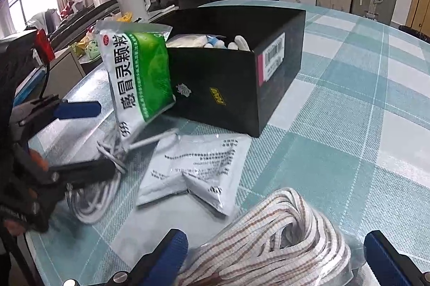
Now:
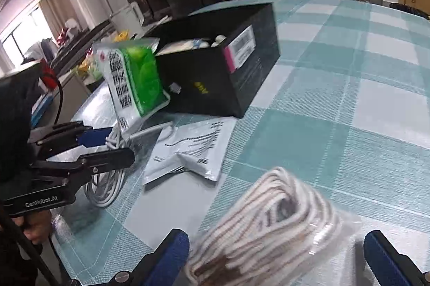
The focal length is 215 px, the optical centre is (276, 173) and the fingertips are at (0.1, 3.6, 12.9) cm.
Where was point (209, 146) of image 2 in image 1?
[222, 170]
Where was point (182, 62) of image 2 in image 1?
[197, 62]
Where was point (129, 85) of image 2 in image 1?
[134, 80]
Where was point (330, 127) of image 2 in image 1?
[355, 163]
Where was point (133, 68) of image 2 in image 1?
[141, 60]
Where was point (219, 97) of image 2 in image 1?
[236, 110]
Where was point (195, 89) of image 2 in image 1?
[210, 96]
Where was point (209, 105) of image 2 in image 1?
[222, 116]
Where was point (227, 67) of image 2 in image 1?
[256, 78]
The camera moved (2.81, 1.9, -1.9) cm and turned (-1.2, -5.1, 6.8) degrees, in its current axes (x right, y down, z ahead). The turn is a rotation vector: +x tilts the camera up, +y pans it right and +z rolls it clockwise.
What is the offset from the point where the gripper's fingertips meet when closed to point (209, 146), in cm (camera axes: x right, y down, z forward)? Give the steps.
Same point in image 1: (222, 170)
Lens distortion: small
With the camera's turn undone = (222, 170) rotated by (1.2, 5.1, -6.8) degrees = (242, 171)
Disparity in x = 242 - 209 = 33 px
Pixels from centre = 242 - 276 = -34 px
Depth = (focal length × move right - pixels from centre × move ahead) / disparity = (215 × 2.81 - (-34) × (-1.9)) / 33 = (604.15 - 64.6) / 33 = 539.55 / 33 = 16.3 cm
Right of the camera ≈ -5.3 cm
Down from the camera ≈ -2.1 cm
Offset = (right, down, depth) - fingertips = (-5.3, -2.1, 16.3) - (0.1, 3.6, 12.9) = (-5.4, -5.7, 3.4) cm
If I closed now, would that point be between the fingertips? no
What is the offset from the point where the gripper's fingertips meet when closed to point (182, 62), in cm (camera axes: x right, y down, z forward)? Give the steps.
Same point in image 1: (197, 62)
Lens distortion: too large to triangulate
Depth ≈ 14.3 cm
Right of the camera ≈ -7.6 cm
Down from the camera ≈ -8.8 cm
Offset = (right, down, depth) - fingertips = (-7.6, -8.8, 14.3) - (0.1, 3.6, 12.9) = (-7.7, -12.4, 1.4) cm
If I closed now, would that point be between the fingertips? no
